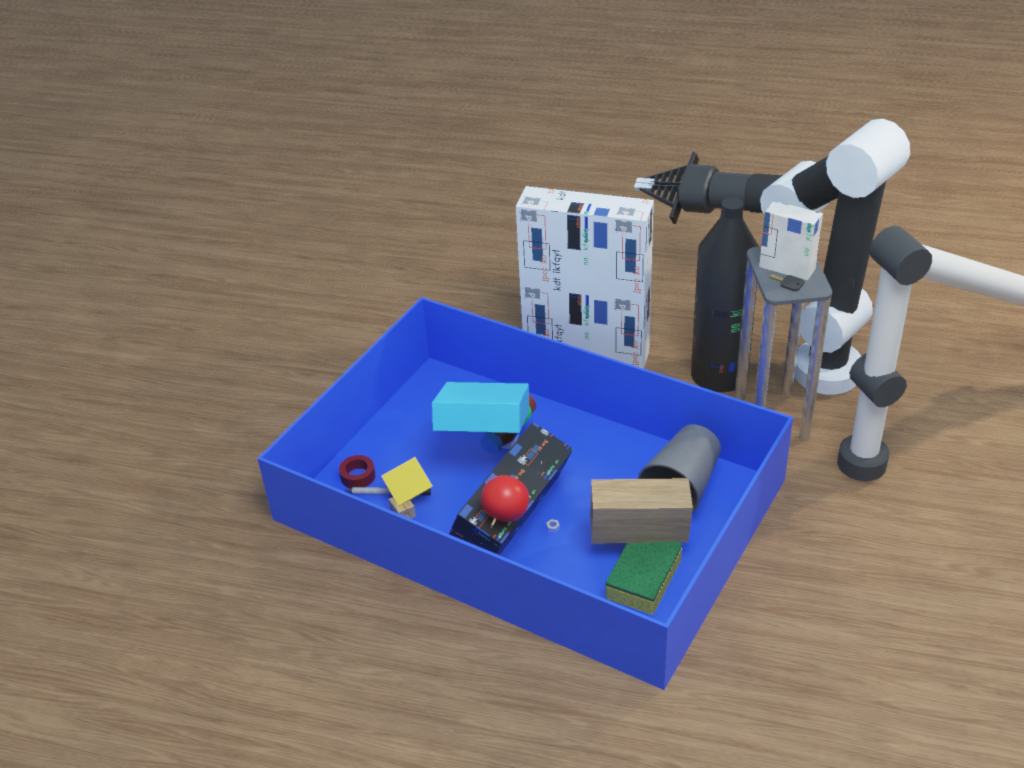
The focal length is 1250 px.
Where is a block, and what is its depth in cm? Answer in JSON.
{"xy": [640, 510], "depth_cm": 159.3}
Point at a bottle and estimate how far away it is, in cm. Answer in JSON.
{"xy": [720, 299], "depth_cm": 179.1}
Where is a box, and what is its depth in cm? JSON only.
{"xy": [527, 467], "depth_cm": 168.7}
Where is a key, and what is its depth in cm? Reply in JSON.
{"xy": [789, 282], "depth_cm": 165.7}
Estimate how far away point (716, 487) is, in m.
1.750
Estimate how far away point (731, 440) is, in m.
1.760
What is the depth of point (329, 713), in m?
1.502
